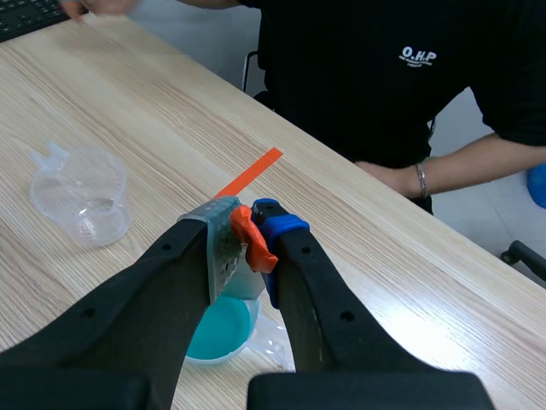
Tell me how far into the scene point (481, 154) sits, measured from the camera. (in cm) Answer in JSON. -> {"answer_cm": 55.7}
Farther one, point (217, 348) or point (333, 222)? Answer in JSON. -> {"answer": "point (333, 222)"}
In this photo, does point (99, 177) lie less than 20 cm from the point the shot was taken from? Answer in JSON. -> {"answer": false}
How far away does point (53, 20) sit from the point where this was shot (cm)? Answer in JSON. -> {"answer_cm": 62.0}
